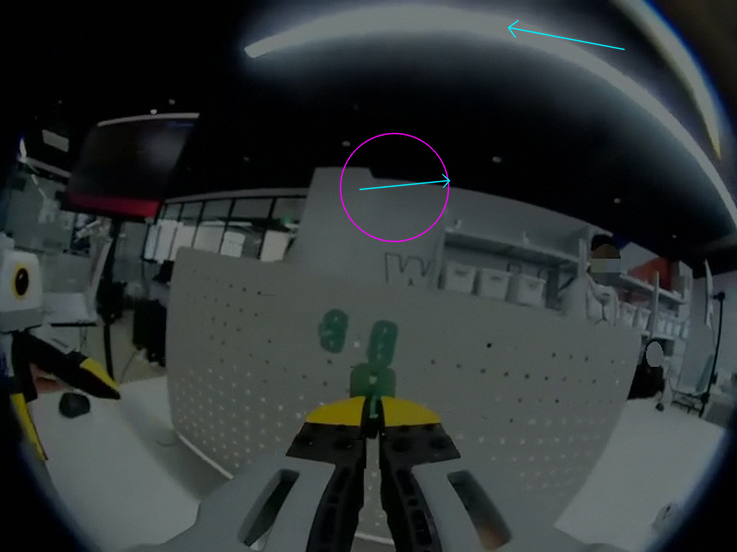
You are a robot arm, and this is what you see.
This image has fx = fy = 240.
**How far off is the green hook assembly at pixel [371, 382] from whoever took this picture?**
Around 5.0 inches

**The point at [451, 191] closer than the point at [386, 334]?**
No

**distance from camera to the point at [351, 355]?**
Around 9.3 inches

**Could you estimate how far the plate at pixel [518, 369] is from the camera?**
Around 7.9 inches

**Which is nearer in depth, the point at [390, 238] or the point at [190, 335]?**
The point at [190, 335]

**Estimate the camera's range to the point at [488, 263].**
Around 98.9 inches

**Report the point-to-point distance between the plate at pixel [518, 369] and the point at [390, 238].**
Around 105.6 inches

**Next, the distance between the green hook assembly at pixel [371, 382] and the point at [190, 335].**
Around 12.8 inches

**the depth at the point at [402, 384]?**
Around 8.8 inches

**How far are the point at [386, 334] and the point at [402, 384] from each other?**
Around 2.1 inches

